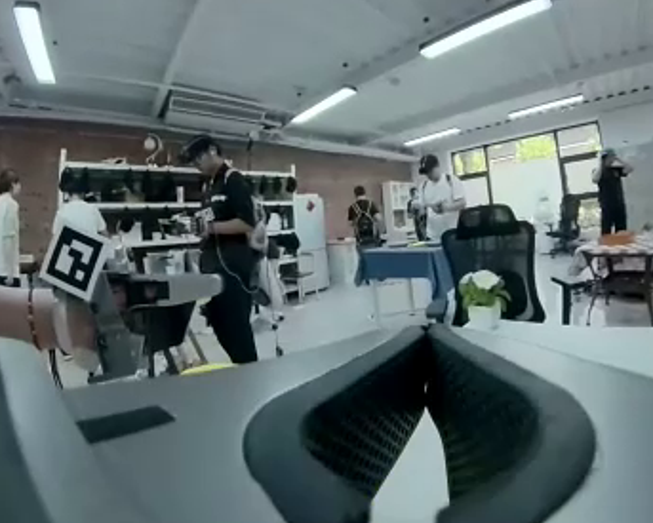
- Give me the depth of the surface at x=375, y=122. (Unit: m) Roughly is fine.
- Somewhere near 4.51 m.
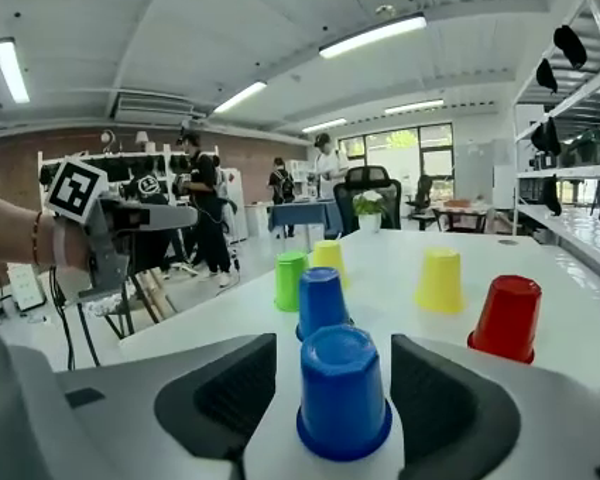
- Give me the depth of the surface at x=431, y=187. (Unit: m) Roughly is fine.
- Somewhere near 4.44 m.
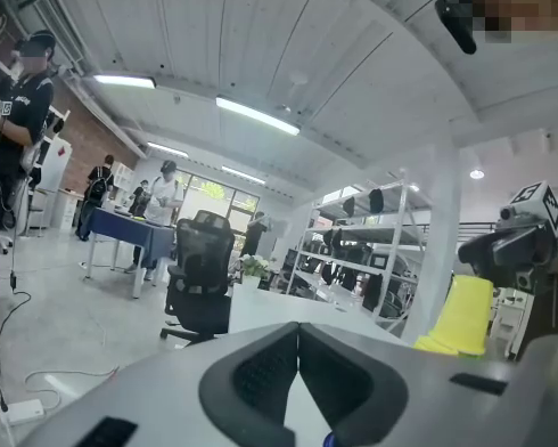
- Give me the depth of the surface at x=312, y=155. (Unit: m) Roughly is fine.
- Somewhere near 3.31 m.
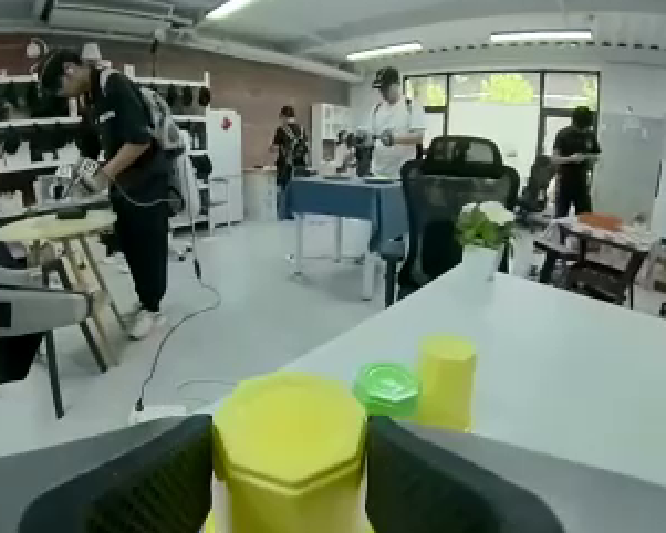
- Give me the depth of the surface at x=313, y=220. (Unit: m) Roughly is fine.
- Somewhere near 4.41 m.
